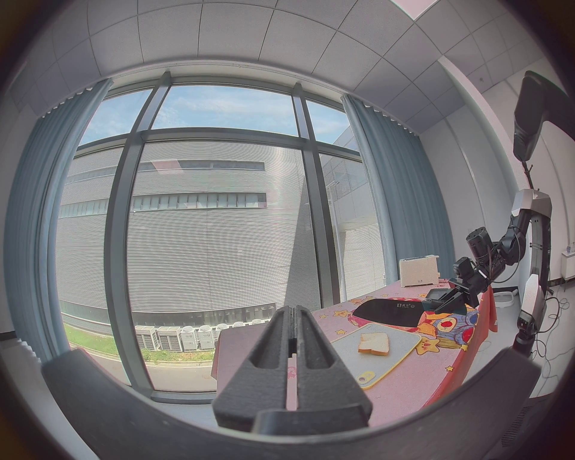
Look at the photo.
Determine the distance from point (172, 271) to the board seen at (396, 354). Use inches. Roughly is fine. Just about 45 inches.
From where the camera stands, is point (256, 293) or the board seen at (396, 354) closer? It looks like the board seen at (396, 354) is nearer.
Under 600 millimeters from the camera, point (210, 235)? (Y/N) N
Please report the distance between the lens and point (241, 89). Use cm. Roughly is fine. Somewhere near 129 centimeters.
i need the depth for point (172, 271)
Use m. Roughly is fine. 0.85 meters from the camera.
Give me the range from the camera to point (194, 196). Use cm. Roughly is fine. Depth: 97 centimeters.
